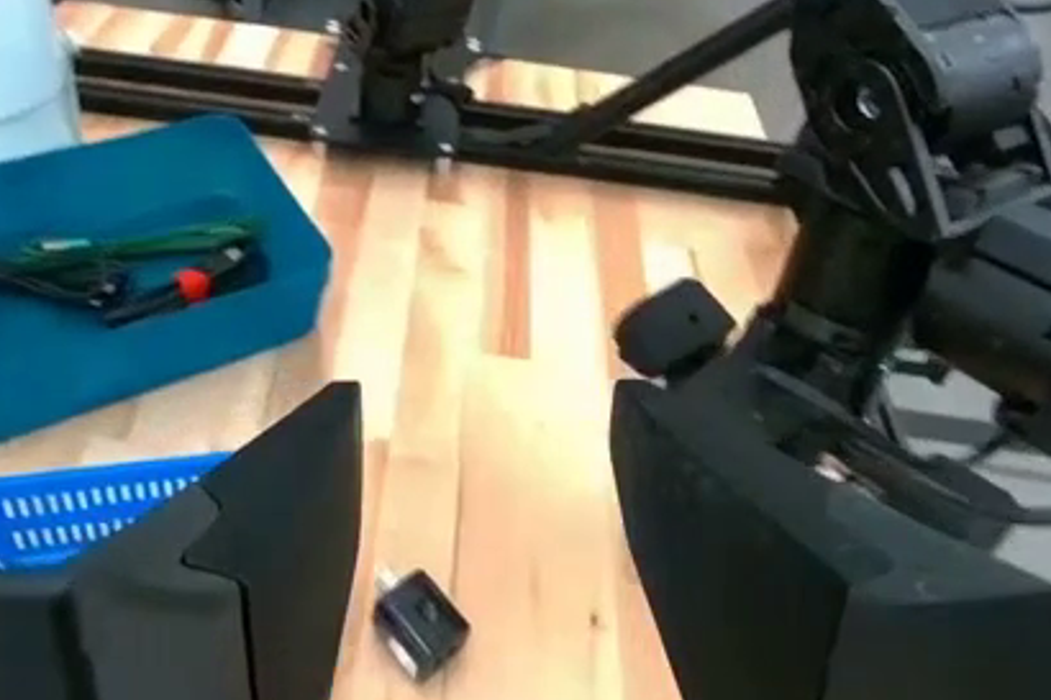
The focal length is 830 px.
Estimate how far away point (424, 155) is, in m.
0.710
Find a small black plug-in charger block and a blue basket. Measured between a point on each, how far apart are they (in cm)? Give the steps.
Small black plug-in charger block: pixel (424, 626), depth ~ 39.8 cm
Blue basket: pixel (126, 180), depth ~ 61.3 cm
Gap in the image plane ~ 32.4 cm
Depth gap = 61.3 - 39.8 = 21.5 cm
Straight-line distance = sqrt(gap in the image plane**2 + depth gap**2) = sqrt(32.4**2 + 21.5**2) = 38.9 cm
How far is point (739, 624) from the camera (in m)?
0.074
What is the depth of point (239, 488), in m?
0.074
